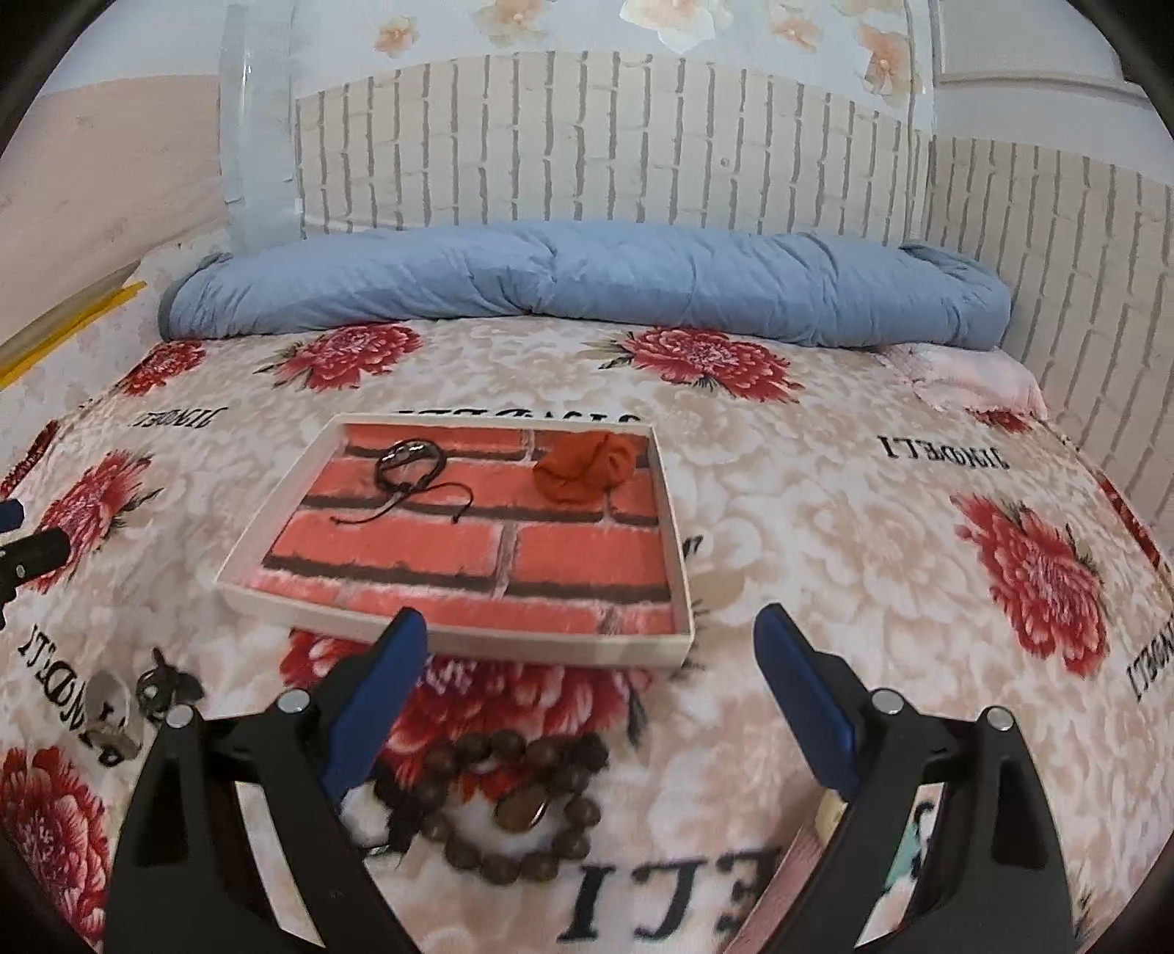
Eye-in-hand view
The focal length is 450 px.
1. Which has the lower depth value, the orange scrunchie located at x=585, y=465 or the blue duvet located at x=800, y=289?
the orange scrunchie
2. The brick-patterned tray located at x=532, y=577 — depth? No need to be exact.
32 centimeters
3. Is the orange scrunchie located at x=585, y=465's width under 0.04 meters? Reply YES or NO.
NO
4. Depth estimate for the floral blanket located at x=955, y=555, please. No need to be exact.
33 centimeters
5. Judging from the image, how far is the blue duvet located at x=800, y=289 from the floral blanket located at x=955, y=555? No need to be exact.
56 centimeters
